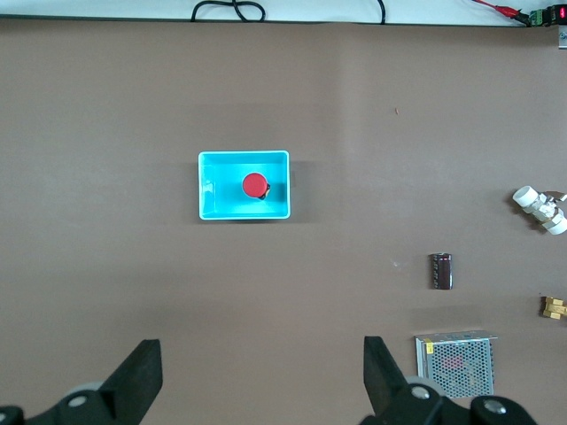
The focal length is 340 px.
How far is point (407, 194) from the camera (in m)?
0.62
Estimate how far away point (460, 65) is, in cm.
61.2
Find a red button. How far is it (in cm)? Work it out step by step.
Position in the image: (254, 185)
Edges: (246, 176), (264, 194)
Span in the image = sqrt((264 - 246)^2 + (194 - 176)^2) = 25 px
Real span: about 3.9 cm
Distance from the camera = focal length * real span / span in the image = 340 * 3.9 / 25 = 53.0 cm
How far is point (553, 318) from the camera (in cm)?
61.6
